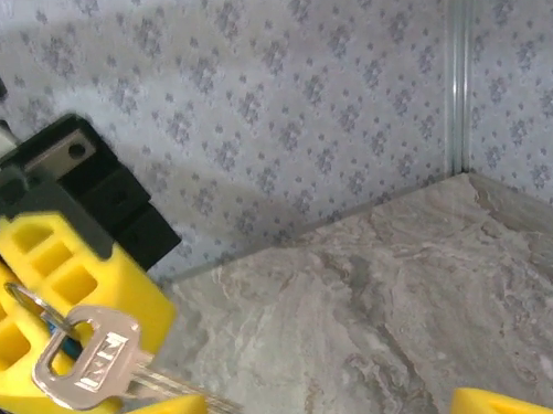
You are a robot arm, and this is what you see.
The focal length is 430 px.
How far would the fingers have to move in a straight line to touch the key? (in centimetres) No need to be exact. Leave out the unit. 6
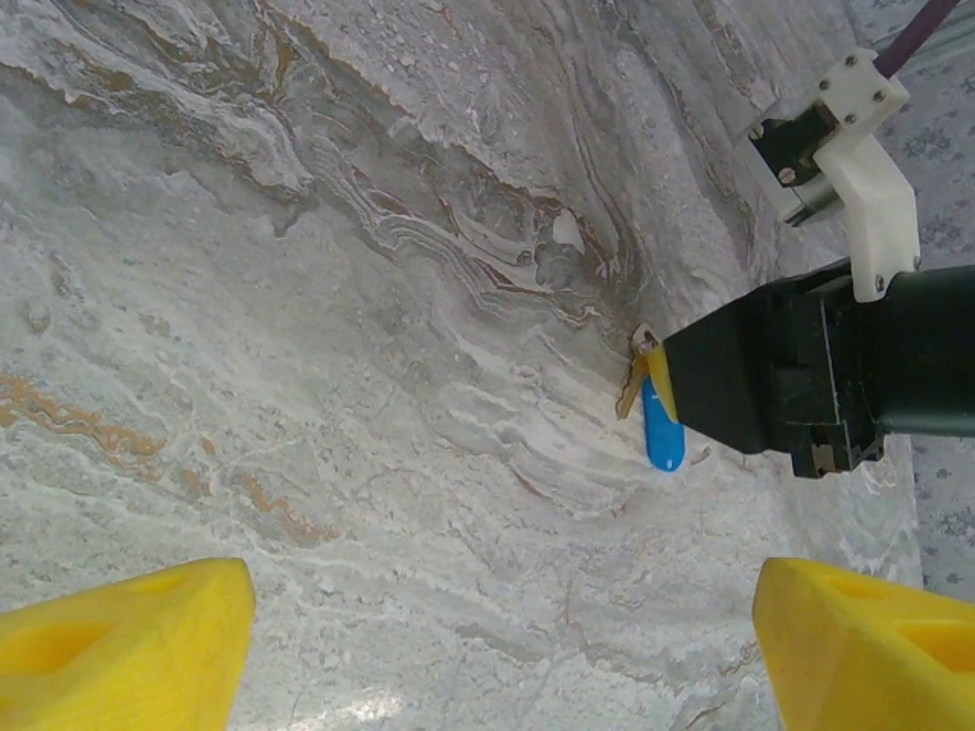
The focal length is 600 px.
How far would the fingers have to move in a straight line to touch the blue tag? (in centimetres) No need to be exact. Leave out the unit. 22
